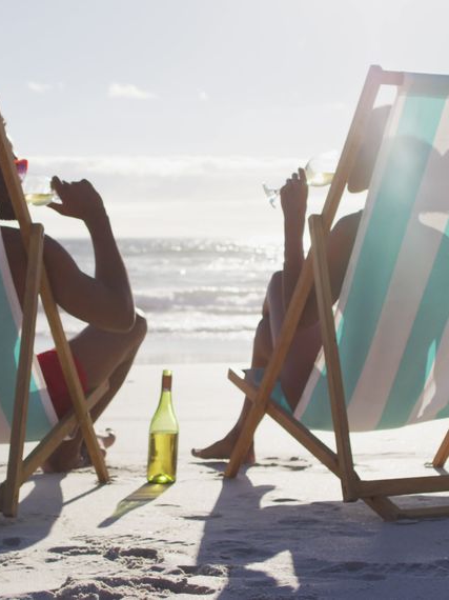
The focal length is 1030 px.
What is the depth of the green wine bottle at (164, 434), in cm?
338.3
